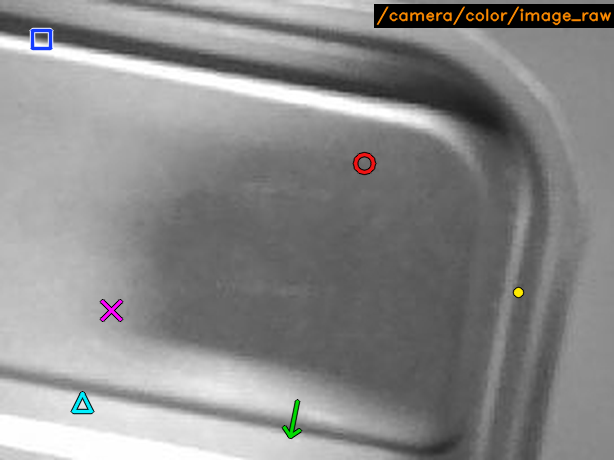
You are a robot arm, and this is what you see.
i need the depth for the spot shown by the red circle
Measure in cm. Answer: It's roughly 11.4 cm from the lens.
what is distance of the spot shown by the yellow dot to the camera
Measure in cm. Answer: About 11.1 cm.
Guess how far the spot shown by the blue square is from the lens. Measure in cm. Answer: 12.2 cm.
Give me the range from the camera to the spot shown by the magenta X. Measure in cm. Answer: It's roughly 13.2 cm from the lens.
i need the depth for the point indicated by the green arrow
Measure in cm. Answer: 12.8 cm from the camera.
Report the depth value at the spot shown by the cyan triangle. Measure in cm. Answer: Roughly 13.7 cm from the viewpoint.
